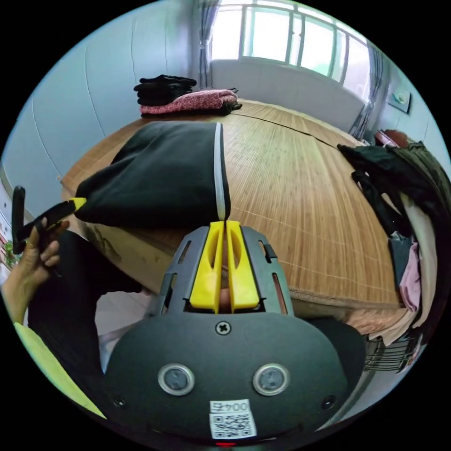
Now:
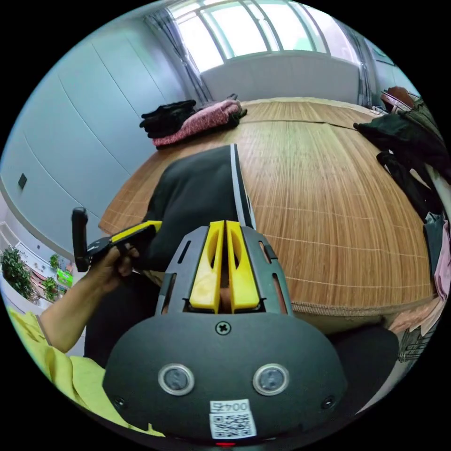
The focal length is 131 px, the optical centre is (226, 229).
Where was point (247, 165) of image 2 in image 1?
[227, 146]
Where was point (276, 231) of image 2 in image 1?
[244, 205]
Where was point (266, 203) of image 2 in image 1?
[237, 180]
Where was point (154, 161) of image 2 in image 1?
[136, 126]
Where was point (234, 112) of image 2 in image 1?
[229, 102]
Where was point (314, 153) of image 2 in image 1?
[293, 154]
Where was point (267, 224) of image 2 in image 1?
[235, 198]
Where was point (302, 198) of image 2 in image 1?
[273, 184]
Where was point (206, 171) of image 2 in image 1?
[186, 136]
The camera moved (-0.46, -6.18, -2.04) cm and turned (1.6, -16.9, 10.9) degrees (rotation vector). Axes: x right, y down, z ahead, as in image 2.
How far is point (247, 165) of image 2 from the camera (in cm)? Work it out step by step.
Match in image 1: (227, 146)
Lens distortion: too large to triangulate
Estimated depth ≈ 43.0 cm
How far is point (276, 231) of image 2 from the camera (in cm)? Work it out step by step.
Match in image 1: (244, 205)
Lens distortion: small
Corrected for the turn = (244, 205) rotated by (-1.6, 16.9, -10.9) degrees = (281, 200)
Disparity in y = 200 - 231 = -31 px
Pixels from centre = 200 - 229 = -29 px
Depth = (focal length × move down - pixels from centre × move ahead) / disparity = (131 × (-6.18) - (-29) × (-2.04)) / (-31) = (-809.58 - 59.16) / (-31) = -868.74 / (-31) = 28.0 cm
